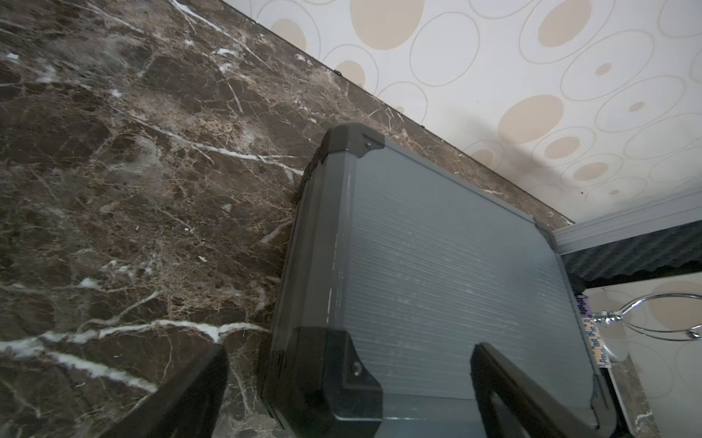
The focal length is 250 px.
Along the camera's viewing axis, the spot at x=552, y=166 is 21.9 inches out.
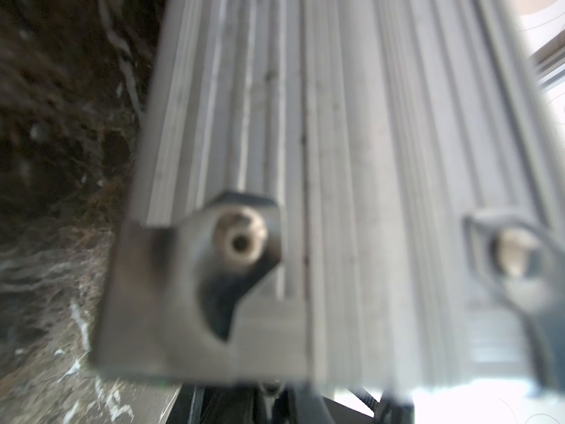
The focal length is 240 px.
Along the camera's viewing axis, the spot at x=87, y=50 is 2.6 inches out.
